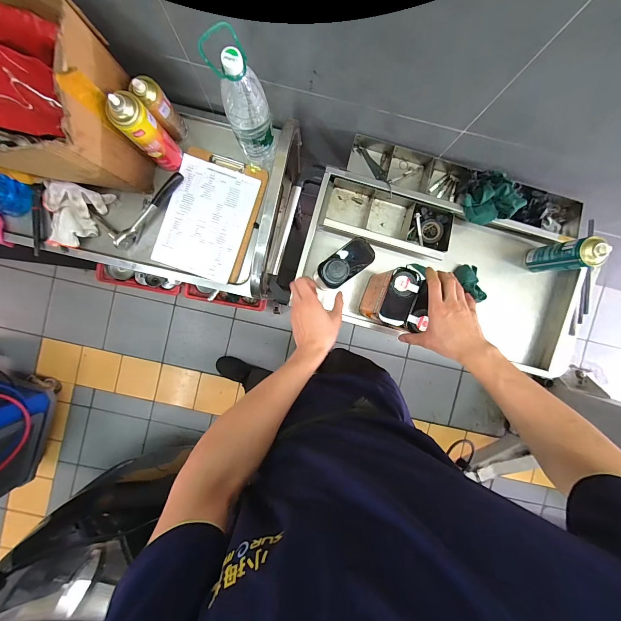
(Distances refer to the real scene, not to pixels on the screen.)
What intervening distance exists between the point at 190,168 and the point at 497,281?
2.894ft

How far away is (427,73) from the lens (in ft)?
1.881

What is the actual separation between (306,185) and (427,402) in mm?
1339

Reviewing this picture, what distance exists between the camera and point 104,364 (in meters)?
1.512

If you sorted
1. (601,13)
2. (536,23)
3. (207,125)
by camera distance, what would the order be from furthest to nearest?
(207,125) > (536,23) > (601,13)

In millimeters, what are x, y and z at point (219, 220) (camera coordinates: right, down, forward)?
(-241, -238, 787)

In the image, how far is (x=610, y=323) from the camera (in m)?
1.565

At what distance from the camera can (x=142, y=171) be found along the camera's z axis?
730mm

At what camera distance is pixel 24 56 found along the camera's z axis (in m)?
0.578

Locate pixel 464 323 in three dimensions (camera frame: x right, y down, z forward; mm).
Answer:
(266, 23, 513)

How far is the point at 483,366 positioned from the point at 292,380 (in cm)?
30.0

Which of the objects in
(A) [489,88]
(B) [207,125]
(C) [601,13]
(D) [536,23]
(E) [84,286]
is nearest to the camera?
(C) [601,13]

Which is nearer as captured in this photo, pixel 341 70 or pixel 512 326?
pixel 341 70

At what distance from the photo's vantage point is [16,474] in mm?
1252

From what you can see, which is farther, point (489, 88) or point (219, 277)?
point (219, 277)

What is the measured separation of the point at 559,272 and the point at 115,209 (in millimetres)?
1184

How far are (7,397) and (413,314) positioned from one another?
5.176 feet

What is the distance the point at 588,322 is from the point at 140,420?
7.894 ft

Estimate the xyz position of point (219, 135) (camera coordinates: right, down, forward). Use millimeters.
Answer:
(-240, -463, 785)

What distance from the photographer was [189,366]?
5.086 feet

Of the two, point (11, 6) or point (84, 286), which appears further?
point (84, 286)

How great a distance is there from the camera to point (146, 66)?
2.131 ft

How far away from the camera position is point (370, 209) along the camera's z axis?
76.8 centimetres
